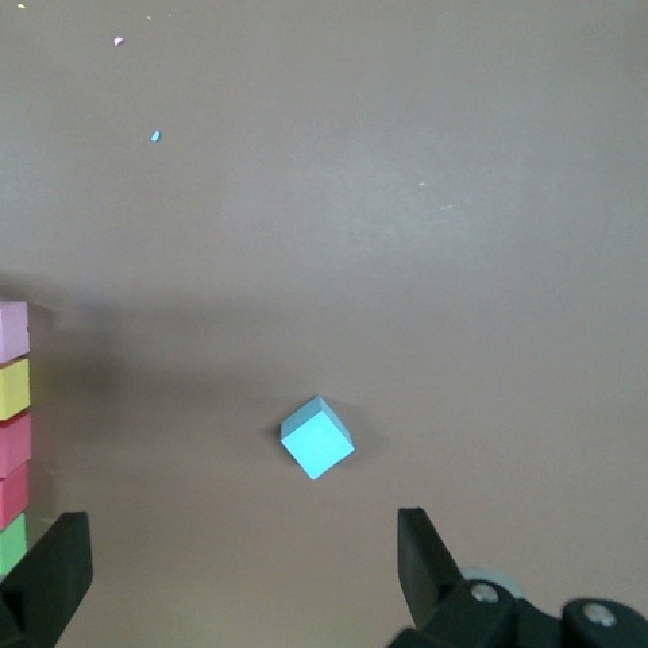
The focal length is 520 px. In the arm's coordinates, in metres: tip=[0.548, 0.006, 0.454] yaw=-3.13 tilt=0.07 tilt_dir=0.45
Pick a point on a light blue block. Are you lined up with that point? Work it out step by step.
Light blue block: pixel (313, 435)
Spot straight below the gripper: (290, 320)
Gap right in the image ≈ 0.027 m
Gap up in the image ≈ -0.119 m
Image right, in the arm's axes = (cos(yaw), sin(yaw)) = (cos(-3.13), sin(-3.13)) = (-1.000, -0.012)
Image up, in the arm's axes = (-sin(yaw), cos(yaw)) = (0.012, -1.000)
Move = gap right × image right + gap up × image up = 0.027 × (-1.000, -0.012) + (-0.119) × (0.012, -1.000) = (-0.028, 0.119) m
Goal = tip + move = (0.548, 0.006) + (-0.028, 0.119) = (0.520, 0.125) m
Distance to move = √((-0.028)² + 0.119²) = 0.122 m
Lined up (within 0.02 m)? 0.122 ≥ 0.02, so no
